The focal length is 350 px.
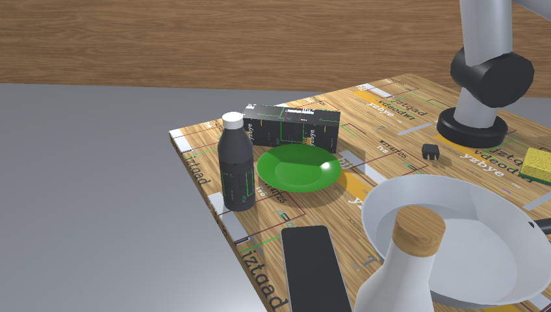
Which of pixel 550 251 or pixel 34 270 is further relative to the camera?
pixel 34 270

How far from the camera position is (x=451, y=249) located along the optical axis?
0.497 meters

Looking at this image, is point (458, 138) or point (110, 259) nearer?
point (458, 138)

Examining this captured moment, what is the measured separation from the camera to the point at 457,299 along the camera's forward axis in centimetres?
38.5

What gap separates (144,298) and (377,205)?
1061mm

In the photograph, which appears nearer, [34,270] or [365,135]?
[365,135]

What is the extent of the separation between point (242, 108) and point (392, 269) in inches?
94.79

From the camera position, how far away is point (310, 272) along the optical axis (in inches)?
18.16

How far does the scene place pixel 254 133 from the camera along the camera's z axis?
2.392ft

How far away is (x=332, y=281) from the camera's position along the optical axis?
17.65 inches

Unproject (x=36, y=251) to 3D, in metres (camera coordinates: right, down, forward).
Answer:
(-1.003, 0.399, 1.461)

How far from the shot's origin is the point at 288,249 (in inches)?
19.41

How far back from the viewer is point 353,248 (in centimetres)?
50.5

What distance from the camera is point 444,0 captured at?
2.395 m

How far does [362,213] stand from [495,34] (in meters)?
0.419

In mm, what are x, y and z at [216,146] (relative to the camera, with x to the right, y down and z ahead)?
(-127, -20, 743)

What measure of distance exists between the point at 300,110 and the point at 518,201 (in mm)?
425
